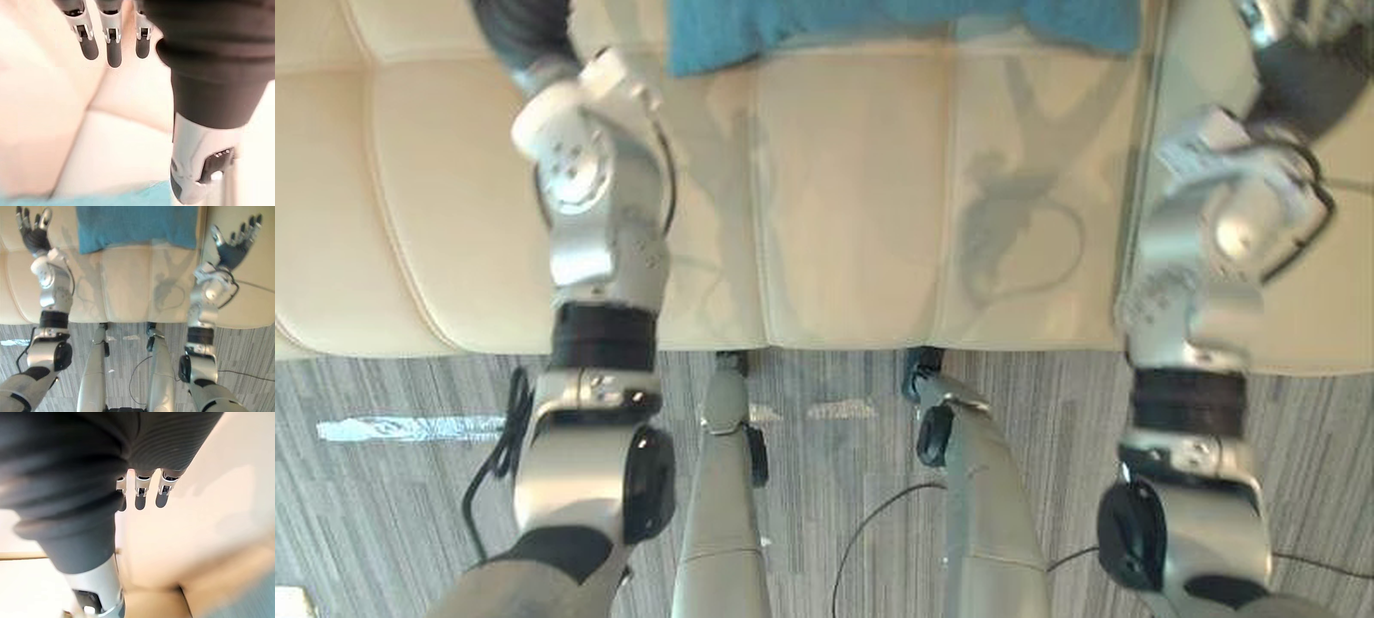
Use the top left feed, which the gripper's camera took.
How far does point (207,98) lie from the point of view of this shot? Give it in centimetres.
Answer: 6.5cm
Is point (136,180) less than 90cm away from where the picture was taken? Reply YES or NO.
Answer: YES
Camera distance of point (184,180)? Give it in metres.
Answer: 0.090m
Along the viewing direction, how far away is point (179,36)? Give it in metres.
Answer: 0.060m
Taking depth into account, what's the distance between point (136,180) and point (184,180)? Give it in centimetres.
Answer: 27.8cm
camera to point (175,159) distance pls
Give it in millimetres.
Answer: 87mm
